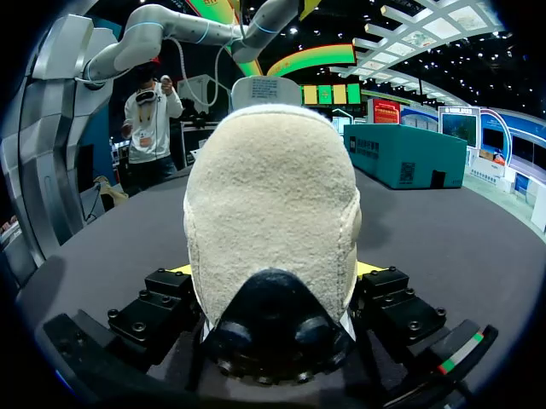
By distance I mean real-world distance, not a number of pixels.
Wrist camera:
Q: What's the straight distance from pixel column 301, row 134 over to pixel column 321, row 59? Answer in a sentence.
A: A string stretched from pixel column 301, row 134 to pixel column 321, row 59 would measure 252.2 inches.
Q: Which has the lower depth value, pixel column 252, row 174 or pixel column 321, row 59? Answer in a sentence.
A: Out of pixel column 252, row 174 and pixel column 321, row 59, closest to the camera is pixel column 252, row 174.
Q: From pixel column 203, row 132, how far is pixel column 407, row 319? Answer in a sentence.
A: The straight-line distance between pixel column 203, row 132 and pixel column 407, row 319 is 97.8 inches.
